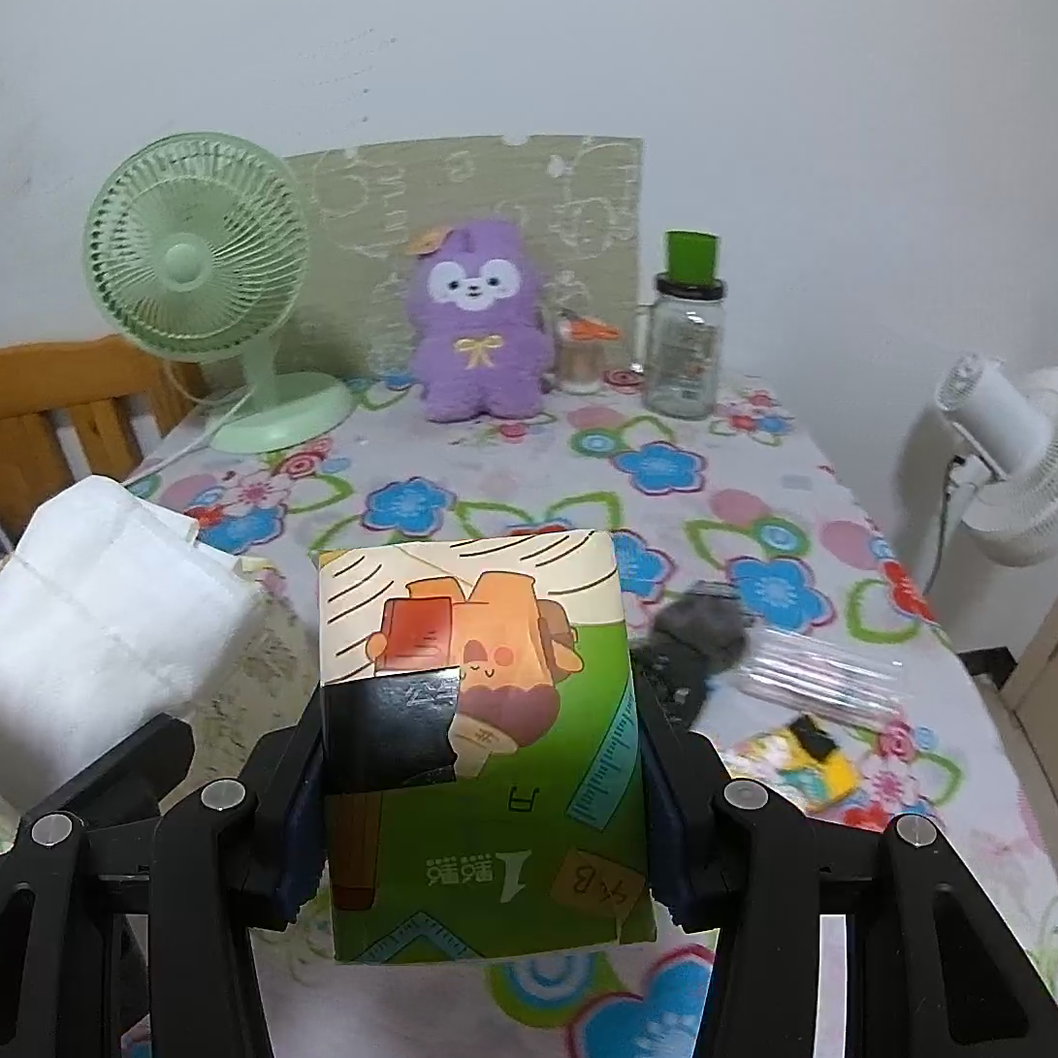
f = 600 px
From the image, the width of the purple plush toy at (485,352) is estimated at 13 cm.
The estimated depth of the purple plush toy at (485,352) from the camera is 57 cm.
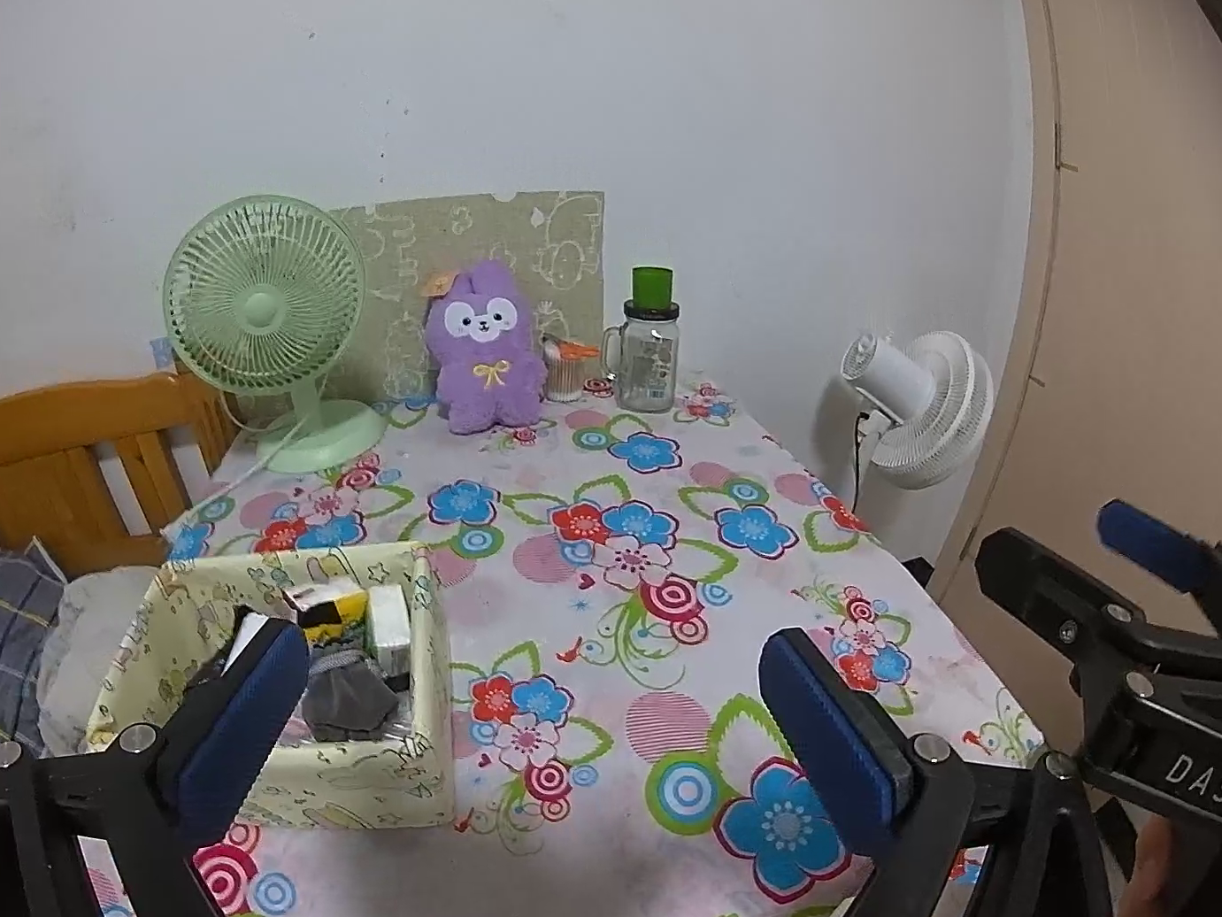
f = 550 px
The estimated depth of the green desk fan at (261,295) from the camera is 46 cm.
